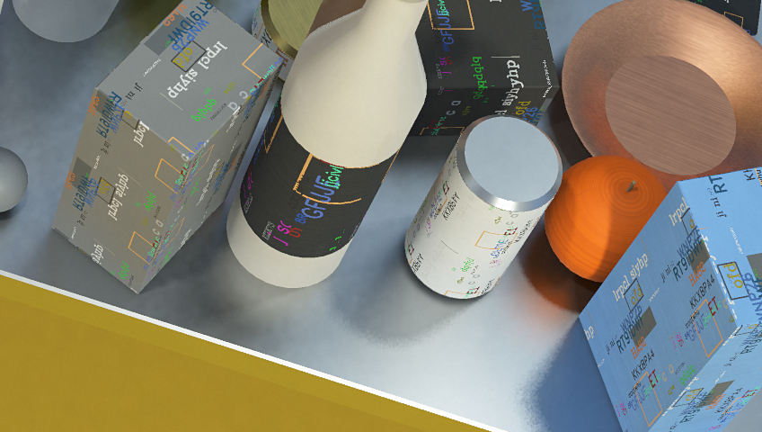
camera to the box at 164,140 distance pls approx. 1.38 m
camera to the plate at 667,88 distance pls approx. 1.69 m
camera to the can at 482,205 distance pls approx. 1.47 m
camera to the spot at 584,49 distance pls approx. 1.67 m
camera to the spot at 339,194 distance pls approx. 1.44 m
camera to the spot at 601,145 distance pls approx. 1.64 m
Out of the spot at 2,417 and the spot at 48,6, which one is the farther away? the spot at 2,417
